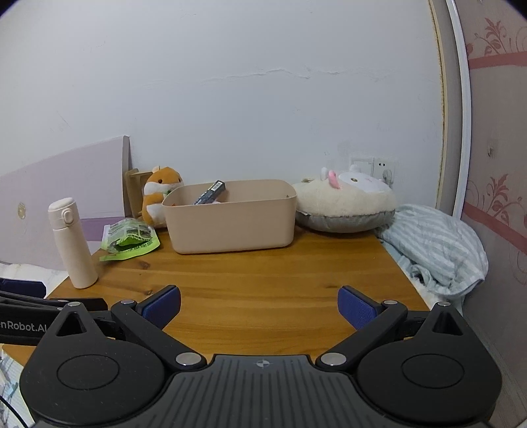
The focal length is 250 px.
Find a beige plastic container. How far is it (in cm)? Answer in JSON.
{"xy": [230, 218], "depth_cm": 49.5}
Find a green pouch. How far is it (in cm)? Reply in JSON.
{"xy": [130, 240], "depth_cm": 56.3}
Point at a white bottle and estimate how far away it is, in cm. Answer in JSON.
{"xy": [72, 243], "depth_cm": 37.6}
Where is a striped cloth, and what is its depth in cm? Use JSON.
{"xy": [435, 243], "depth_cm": 47.9}
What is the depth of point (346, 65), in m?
0.647
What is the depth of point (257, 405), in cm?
4.2
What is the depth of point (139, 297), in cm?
39.1
